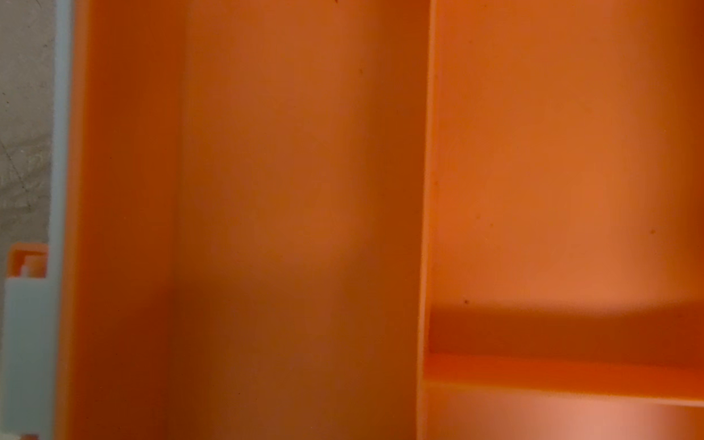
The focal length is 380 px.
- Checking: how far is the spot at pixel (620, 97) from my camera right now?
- 0.095 metres
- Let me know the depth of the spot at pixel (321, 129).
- 0.112 metres
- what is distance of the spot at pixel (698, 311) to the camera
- 0.084 metres
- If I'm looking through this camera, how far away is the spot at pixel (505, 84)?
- 0.102 metres
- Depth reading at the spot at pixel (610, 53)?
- 0.097 metres
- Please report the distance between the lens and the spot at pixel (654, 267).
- 0.089 metres
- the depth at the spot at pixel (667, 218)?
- 0.089 metres
